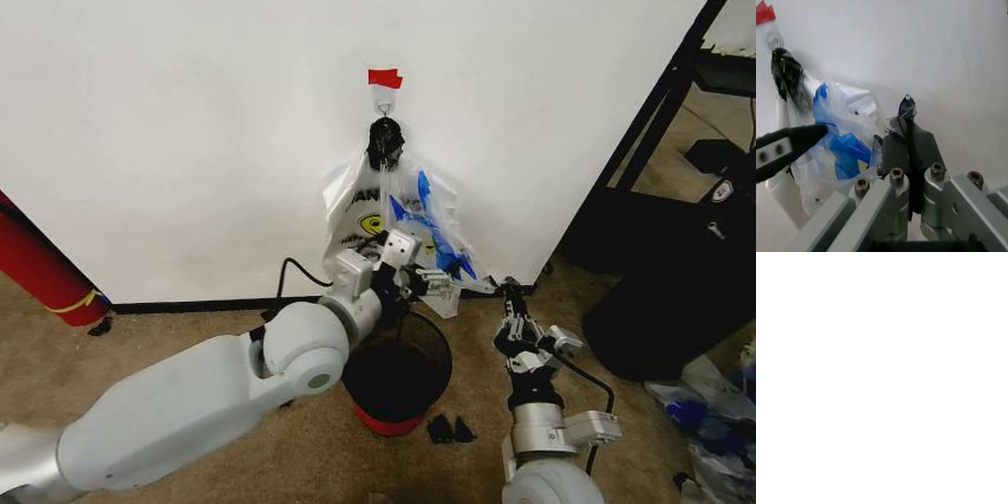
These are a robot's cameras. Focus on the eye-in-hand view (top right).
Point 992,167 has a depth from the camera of 0.478 meters.
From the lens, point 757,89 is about 0.410 meters away.
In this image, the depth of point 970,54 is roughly 0.411 meters.
